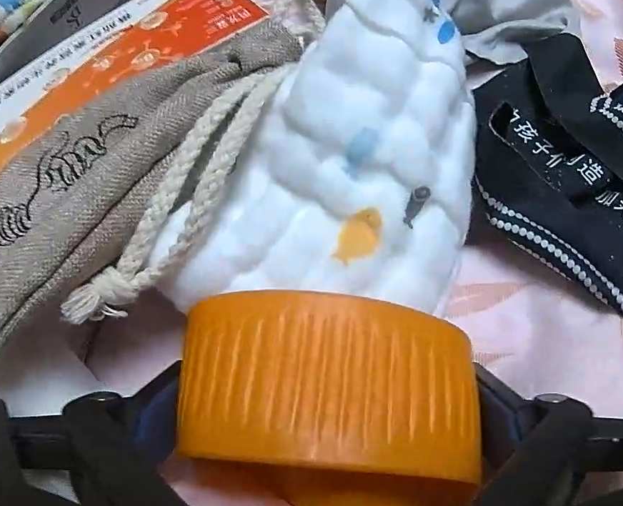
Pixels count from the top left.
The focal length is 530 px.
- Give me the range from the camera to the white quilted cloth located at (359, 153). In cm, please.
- 13.7cm
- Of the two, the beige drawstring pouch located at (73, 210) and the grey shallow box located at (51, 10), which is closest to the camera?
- The beige drawstring pouch
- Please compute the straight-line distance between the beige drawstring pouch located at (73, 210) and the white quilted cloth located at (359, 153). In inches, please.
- 3.1in
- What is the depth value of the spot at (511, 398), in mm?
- 115mm
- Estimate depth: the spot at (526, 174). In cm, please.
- 16.5cm
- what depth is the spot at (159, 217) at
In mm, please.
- 133mm
